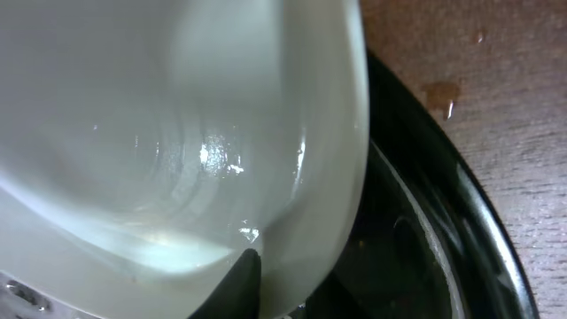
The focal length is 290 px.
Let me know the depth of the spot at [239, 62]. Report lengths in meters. Looks like 0.094 meters.
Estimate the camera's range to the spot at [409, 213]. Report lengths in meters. About 0.091 meters.
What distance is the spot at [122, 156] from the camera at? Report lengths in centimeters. Estimated at 12.3 centimeters.
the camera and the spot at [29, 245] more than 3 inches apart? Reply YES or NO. YES.
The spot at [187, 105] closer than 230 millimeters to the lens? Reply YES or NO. YES.
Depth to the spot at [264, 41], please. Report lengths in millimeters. The depth is 89 millimeters.
